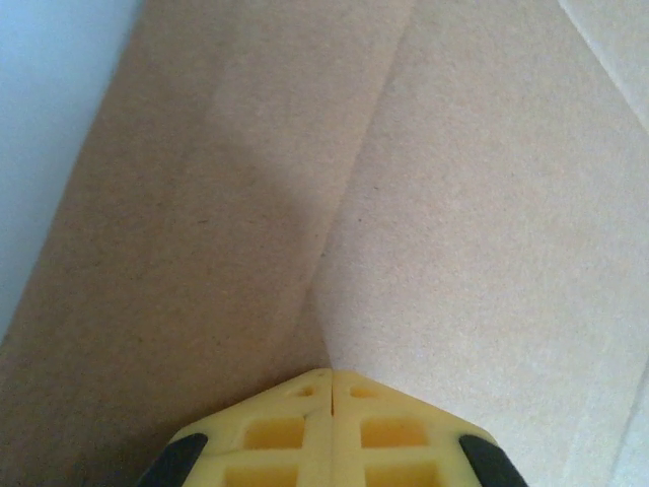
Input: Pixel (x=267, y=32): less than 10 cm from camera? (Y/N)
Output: Y.
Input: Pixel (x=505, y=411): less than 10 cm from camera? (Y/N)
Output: N.
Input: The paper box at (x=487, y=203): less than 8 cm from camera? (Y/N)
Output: N.
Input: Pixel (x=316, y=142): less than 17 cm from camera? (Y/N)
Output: Y.
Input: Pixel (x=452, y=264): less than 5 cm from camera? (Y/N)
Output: N.
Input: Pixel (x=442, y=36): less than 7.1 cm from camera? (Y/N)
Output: N.
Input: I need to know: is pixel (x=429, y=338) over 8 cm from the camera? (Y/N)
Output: Y.
